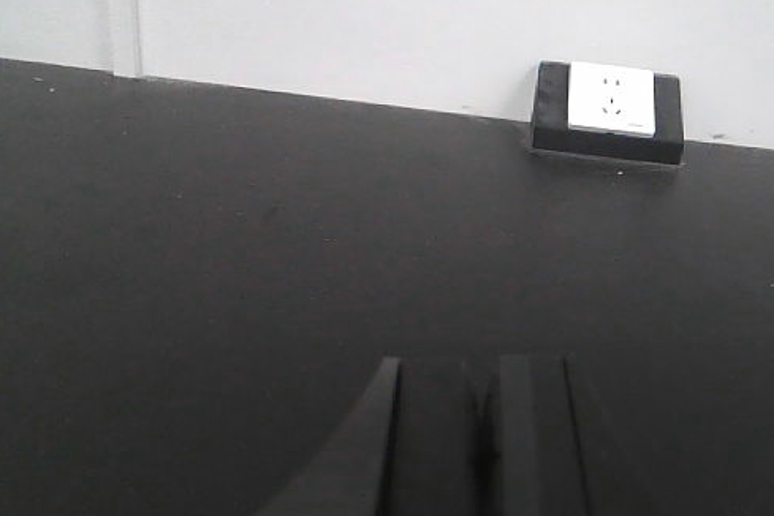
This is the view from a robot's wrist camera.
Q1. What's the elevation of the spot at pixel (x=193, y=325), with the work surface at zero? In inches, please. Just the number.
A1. 0.0

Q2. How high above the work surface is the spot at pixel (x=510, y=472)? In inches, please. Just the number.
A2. 7.4

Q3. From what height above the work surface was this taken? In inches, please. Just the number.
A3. 9.9

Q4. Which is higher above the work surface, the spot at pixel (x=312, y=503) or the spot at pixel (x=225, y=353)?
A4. spot at pixel (x=312, y=503)

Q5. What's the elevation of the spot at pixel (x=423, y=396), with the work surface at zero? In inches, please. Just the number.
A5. 7.3

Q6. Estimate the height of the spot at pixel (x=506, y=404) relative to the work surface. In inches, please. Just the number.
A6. 7.4

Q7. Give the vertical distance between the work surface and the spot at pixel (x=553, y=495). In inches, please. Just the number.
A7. 7.4

